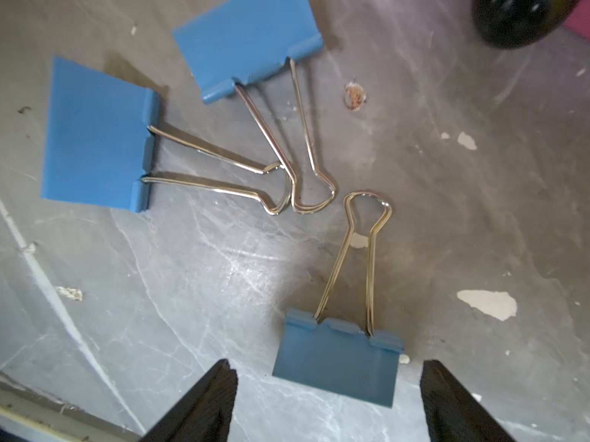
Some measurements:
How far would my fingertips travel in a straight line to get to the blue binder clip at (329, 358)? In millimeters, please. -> ~13mm
